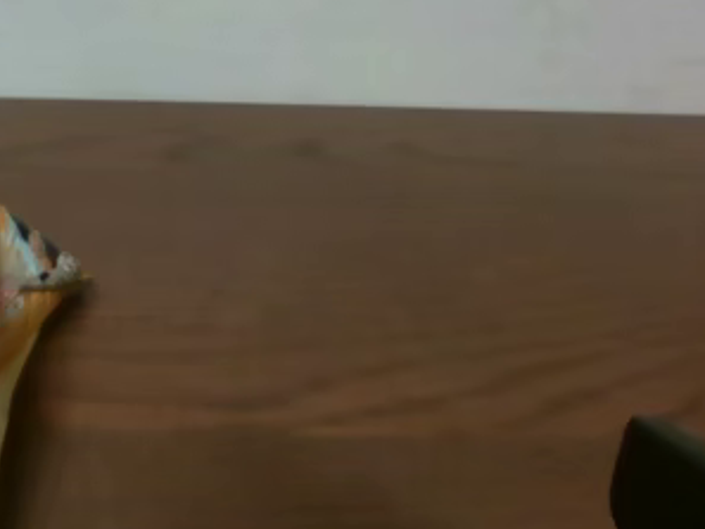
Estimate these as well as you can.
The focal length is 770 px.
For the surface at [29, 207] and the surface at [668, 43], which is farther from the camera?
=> The surface at [668, 43].
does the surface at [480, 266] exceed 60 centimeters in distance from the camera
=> No.
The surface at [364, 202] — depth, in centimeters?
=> 48.6 centimeters.
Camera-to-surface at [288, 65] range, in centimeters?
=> 58.2 centimeters.
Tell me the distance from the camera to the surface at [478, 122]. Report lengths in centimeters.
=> 60.7 centimeters.
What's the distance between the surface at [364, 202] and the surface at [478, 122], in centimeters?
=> 16.5 centimeters.
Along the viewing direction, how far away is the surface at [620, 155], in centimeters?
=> 58.4 centimeters.
